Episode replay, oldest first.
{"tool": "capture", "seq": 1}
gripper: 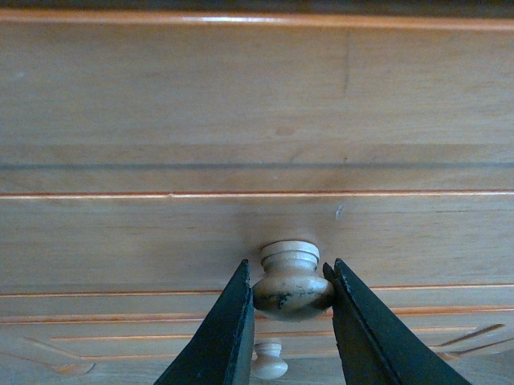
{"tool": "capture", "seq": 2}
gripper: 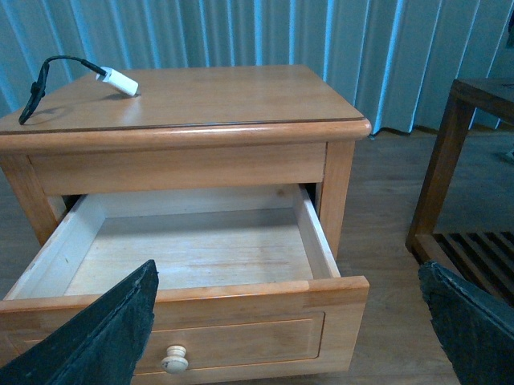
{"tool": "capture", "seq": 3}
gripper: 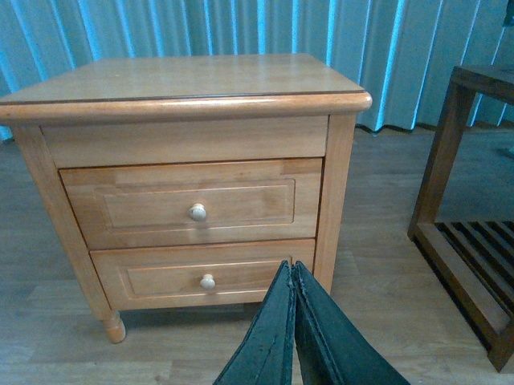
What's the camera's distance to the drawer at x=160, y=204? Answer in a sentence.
I'd say 47.8 cm.
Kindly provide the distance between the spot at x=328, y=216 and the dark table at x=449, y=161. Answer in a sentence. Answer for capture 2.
It's about 47.7 cm.
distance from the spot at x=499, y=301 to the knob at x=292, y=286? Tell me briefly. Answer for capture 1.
Just about 12.5 cm.
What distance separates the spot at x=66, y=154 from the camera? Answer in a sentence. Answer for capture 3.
That's 42.5 cm.
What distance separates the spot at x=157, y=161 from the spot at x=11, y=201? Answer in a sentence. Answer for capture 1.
My estimate is 3.9 cm.
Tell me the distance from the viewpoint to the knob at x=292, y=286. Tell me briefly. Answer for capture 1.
Somewhere near 8.4 cm.
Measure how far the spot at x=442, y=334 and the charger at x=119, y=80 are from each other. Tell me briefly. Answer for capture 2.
Estimated: 50.5 cm.
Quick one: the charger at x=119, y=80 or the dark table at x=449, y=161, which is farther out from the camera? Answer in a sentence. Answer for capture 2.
My answer is the dark table.
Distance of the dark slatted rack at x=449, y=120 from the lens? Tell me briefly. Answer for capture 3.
73.7 cm from the camera.
